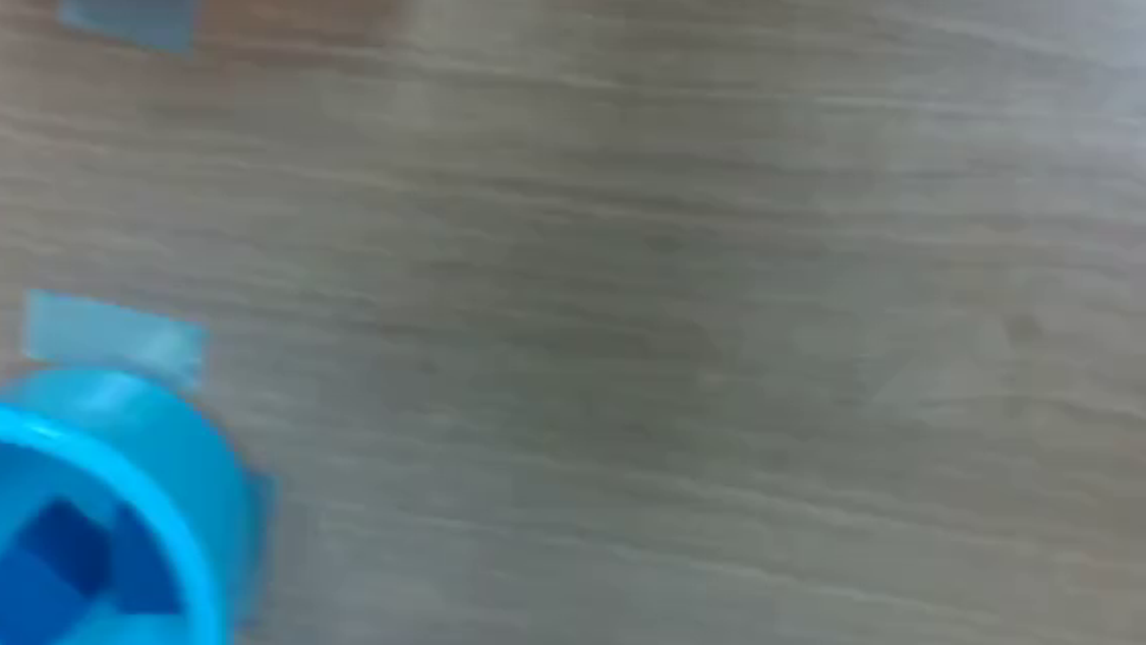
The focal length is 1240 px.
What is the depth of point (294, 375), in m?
0.32
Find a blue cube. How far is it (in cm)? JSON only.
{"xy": [35, 593], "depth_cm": 29.4}
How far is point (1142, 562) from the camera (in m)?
0.33
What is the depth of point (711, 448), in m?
0.32
